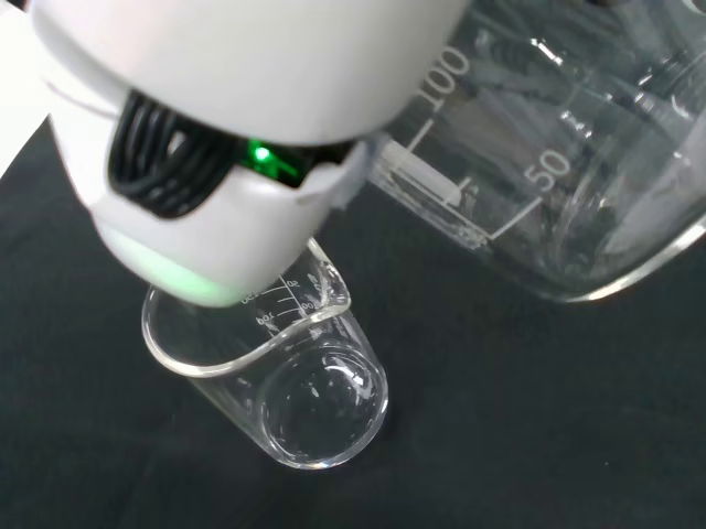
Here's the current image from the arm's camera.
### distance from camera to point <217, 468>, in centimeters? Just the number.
30.3

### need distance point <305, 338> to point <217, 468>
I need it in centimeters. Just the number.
6.9

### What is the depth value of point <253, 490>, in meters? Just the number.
0.291

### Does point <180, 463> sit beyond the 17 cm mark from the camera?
Yes

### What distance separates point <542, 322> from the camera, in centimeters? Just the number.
29.8

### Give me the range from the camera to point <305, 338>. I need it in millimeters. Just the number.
308

